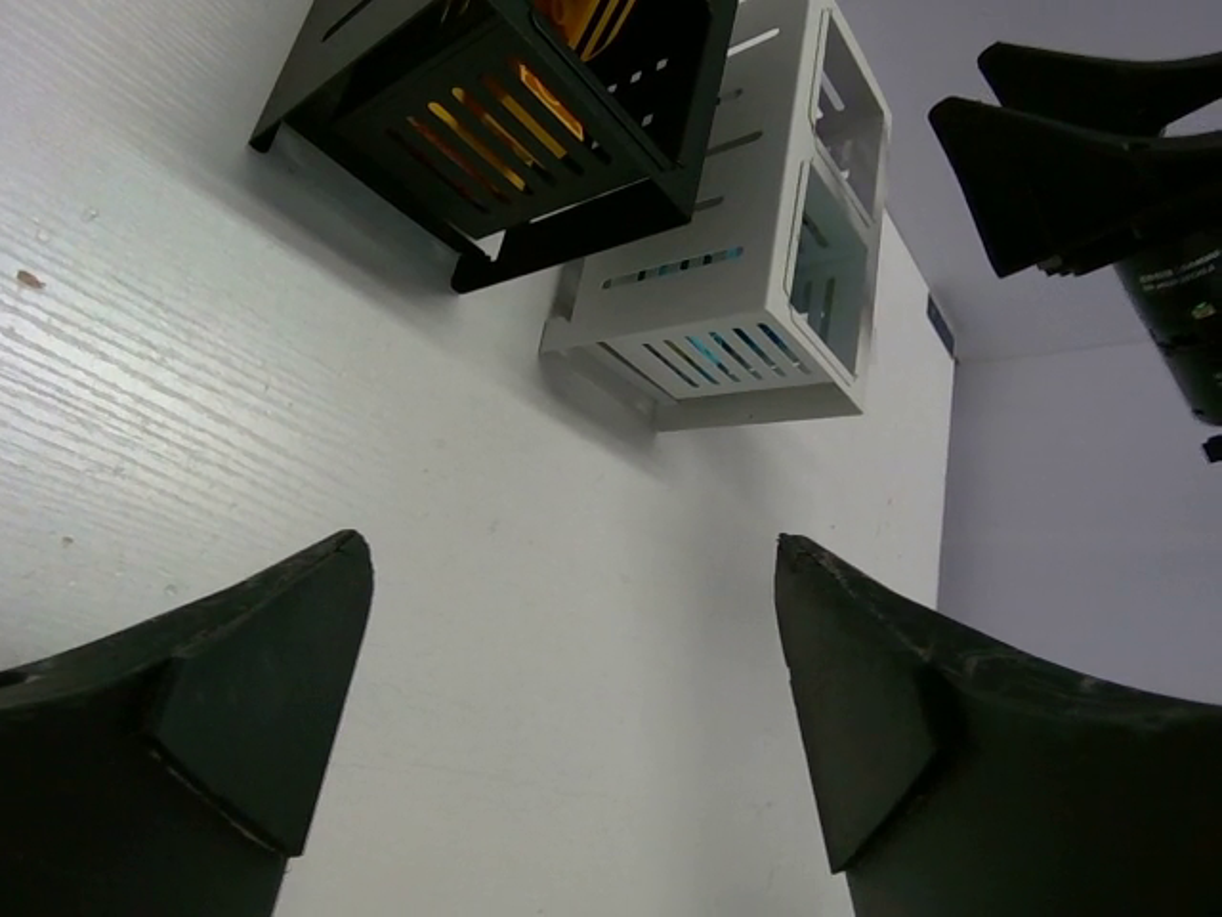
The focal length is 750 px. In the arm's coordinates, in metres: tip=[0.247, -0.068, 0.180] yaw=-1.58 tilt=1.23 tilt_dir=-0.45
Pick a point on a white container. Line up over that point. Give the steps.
White container: pixel (728, 319)
Where the gripper would land: (199, 554)
Offset right in the image: about 0.159 m
Offset up in the image: about 0.100 m
Image right, in the arm's axes = (cos(yaw), sin(yaw)) = (cos(-1.58), sin(-1.58)) = (-0.009, -1.000)
Image up, in the arm's axes = (-sin(yaw), cos(yaw)) = (1.000, -0.009)
Move = offset right * image right + offset up * image up = 0.159 * (-0.009, -1.000) + 0.100 * (1.000, -0.009) = (0.099, -0.160) m
Goal = tip + move = (0.247, -0.068) + (0.099, -0.160) = (0.346, -0.228) m
Length of the move = sqrt(0.099^2 + (-0.160)^2) = 0.188 m
Lined up to begin with (within 0.02 m)? 0.188 >= 0.02, so no
